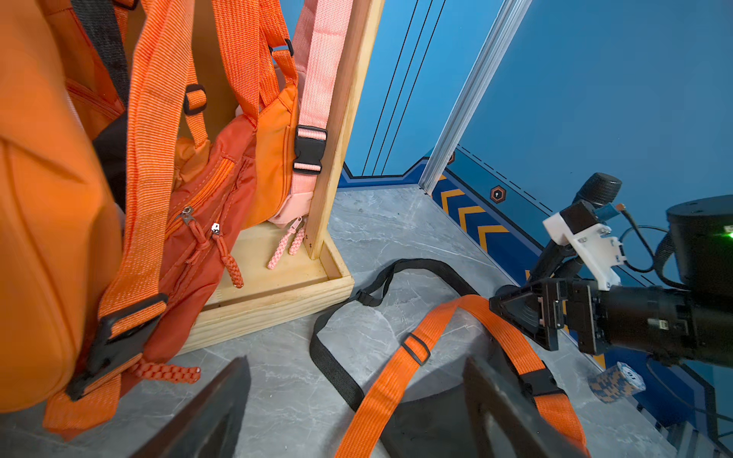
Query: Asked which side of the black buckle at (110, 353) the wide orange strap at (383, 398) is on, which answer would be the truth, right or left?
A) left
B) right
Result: B
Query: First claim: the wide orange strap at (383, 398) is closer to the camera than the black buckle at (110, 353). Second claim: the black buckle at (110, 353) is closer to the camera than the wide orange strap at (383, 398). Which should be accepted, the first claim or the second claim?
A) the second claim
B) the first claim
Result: A
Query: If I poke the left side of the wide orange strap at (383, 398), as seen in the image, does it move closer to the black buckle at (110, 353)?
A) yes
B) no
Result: B
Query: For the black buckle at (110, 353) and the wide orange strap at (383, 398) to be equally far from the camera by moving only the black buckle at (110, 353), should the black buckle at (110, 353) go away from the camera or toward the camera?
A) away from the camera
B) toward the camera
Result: A
